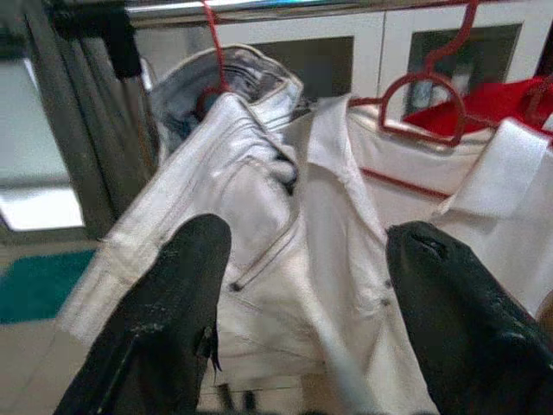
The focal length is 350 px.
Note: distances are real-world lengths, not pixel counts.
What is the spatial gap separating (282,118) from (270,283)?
0.486 feet

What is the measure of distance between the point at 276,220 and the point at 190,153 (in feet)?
0.277

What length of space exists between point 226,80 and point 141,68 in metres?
0.106

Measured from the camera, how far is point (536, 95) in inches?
13.22

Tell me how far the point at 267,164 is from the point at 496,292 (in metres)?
0.190

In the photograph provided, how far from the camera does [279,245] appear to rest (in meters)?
0.221

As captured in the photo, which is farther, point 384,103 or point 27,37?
point 27,37

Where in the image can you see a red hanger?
(218, 55)

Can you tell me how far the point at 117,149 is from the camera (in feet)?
3.466

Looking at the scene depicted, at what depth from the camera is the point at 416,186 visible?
13.04 inches

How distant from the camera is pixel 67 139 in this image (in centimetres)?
101.8

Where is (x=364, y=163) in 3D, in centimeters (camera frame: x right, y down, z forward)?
(8.5, -4.5, 36.1)

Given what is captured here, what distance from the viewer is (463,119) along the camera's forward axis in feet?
0.989

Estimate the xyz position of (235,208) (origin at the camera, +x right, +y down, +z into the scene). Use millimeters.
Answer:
(-30, 1, 234)

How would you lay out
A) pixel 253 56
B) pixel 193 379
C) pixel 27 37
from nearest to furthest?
pixel 193 379
pixel 253 56
pixel 27 37

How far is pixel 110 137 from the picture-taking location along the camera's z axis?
40.78 inches

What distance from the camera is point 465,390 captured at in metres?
0.067

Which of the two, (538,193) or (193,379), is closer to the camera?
(193,379)
